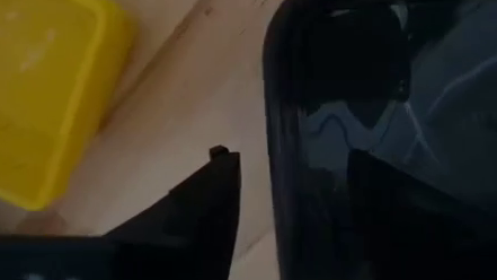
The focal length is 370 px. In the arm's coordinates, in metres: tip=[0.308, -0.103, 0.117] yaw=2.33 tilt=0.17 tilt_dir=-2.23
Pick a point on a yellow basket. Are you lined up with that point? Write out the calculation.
Yellow basket: pixel (17, 41)
Going straight down, the gripper lands at: (287, 97)
Offset right in the picture: about -0.179 m
Offset up in the picture: about 0.038 m
Picture right, in the arm's axes = (cos(yaw), sin(yaw)) = (cos(2.33), sin(2.33)) = (-0.688, 0.725)
Picture up, in the arm's axes = (-sin(yaw), cos(yaw)) = (-0.725, -0.688)
Move = offset right * picture right + offset up * picture up = -0.179 * (-0.688, 0.725) + 0.038 * (-0.725, -0.688) = (0.096, -0.156) m
Goal = tip + move = (0.308, -0.103) + (0.096, -0.156) = (0.404, -0.259) m
Distance to move = sqrt(0.096^2 + (-0.156)^2) = 0.183 m
Lined up (within 0.02 m)? 0.183 >= 0.02, so no
